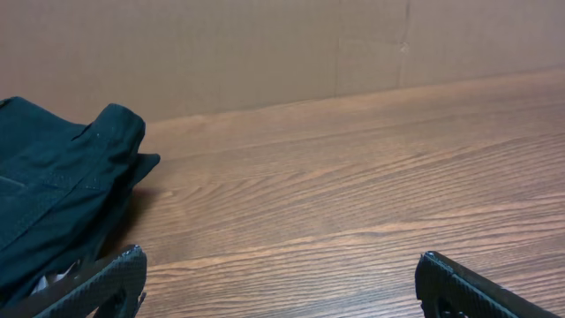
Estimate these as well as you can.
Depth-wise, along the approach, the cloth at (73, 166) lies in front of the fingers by 15.8 cm.
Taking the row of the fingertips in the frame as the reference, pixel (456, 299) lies below it.
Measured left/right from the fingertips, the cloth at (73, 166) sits 19.1 cm to the left.
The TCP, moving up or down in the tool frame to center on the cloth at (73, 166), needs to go 4.7 cm down.
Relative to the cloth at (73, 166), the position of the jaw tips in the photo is lower.
